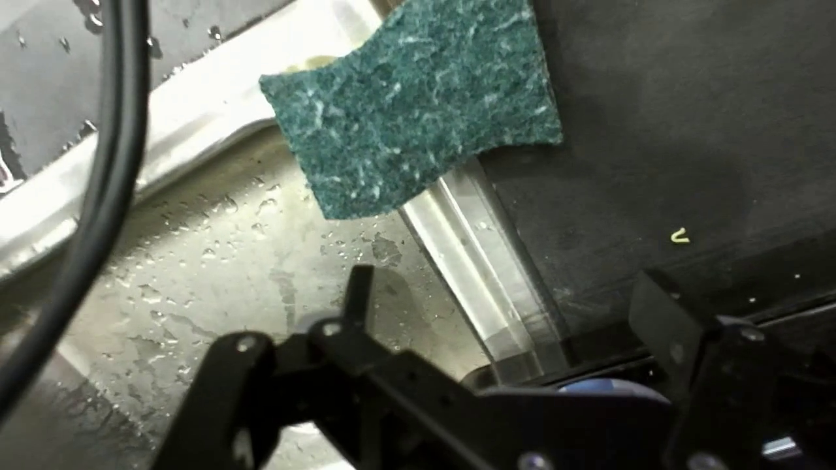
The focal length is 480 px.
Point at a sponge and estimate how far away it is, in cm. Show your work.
Position in the image: (418, 105)
Edge pixels: (289, 149), (543, 48)
Span in the image = sqrt((543 - 289)^2 + (149 - 48)^2) = 273 px
True span: about 10.7 cm
Distance = focal length * true span / span in the image = 480 * 10.7 / 273 = 18.8 cm
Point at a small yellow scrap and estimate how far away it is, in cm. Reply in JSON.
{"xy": [679, 236], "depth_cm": 24.1}
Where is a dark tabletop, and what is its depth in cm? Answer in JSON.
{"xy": [653, 130], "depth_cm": 21.9}
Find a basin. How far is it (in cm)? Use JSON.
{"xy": [249, 261], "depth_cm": 43.1}
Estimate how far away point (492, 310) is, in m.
0.267
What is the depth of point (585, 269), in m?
0.253
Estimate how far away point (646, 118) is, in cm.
21.7
